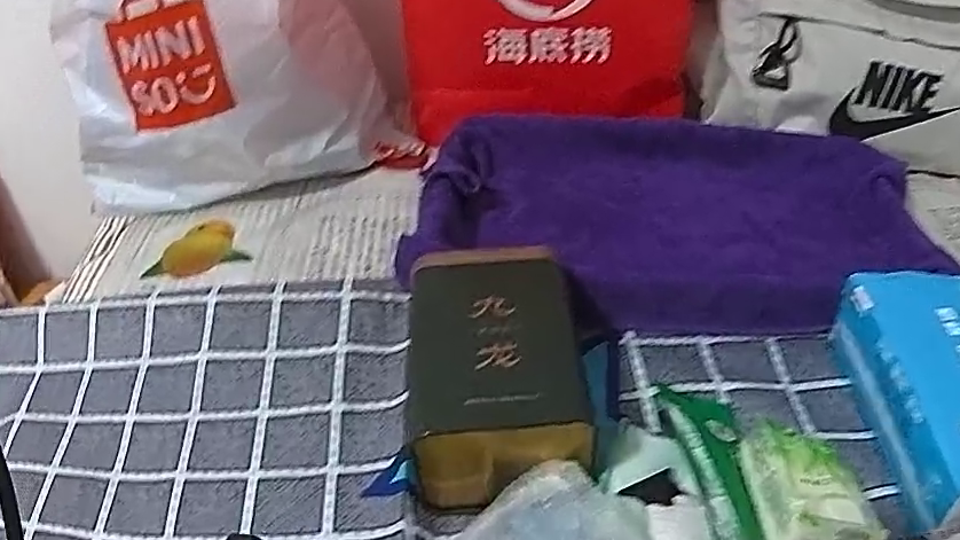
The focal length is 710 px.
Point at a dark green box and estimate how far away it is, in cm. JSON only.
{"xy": [501, 376], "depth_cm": 30.3}
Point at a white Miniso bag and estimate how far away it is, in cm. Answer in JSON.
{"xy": [180, 4], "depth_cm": 36.3}
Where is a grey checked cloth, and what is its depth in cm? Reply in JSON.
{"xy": [191, 416], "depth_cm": 34.8}
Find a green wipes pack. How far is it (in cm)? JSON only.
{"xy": [804, 497], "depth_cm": 28.7}
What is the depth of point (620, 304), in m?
0.400
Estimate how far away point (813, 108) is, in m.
0.547
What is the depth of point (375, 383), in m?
0.371
